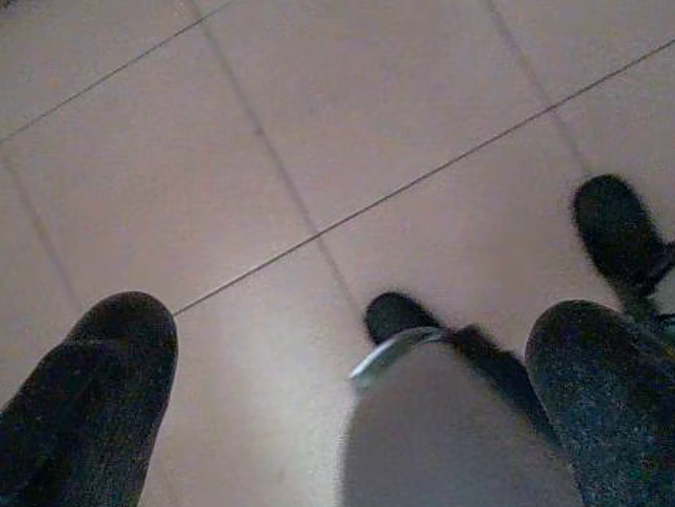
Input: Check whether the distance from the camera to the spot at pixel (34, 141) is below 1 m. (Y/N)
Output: Y.
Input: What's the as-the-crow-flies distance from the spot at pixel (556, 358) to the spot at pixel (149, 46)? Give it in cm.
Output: 65.9 cm.
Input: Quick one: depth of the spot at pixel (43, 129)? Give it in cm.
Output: 65.9 cm.
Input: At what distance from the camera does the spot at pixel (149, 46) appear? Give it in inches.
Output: 25.6 in.
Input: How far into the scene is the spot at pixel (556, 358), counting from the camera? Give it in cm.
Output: 9.4 cm.
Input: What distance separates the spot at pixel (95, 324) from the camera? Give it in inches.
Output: 3.2 in.
